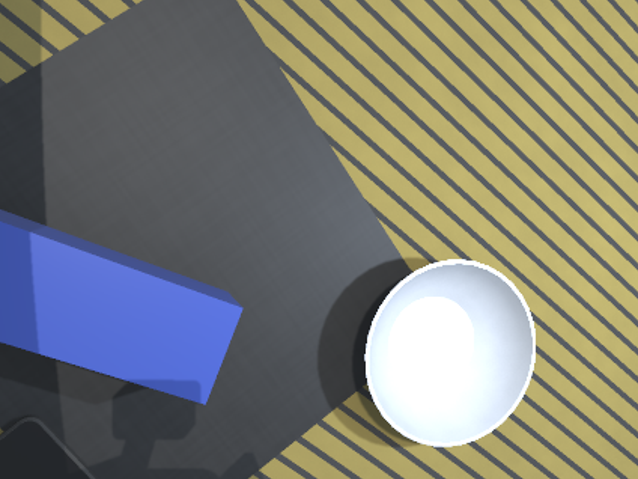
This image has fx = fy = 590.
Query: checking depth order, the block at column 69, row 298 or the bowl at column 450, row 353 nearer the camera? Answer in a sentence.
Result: The block is nearer the lens.
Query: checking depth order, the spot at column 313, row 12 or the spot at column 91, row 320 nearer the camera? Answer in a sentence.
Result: The spot at column 91, row 320 is nearer the lens.
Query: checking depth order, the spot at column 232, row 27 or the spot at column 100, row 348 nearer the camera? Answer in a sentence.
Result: The spot at column 100, row 348 is nearer the lens.
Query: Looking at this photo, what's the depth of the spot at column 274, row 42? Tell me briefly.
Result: 0.417 m.
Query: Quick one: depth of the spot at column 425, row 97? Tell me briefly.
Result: Somewhere near 0.451 m.
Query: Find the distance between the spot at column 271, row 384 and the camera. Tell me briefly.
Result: Depth: 0.429 m.
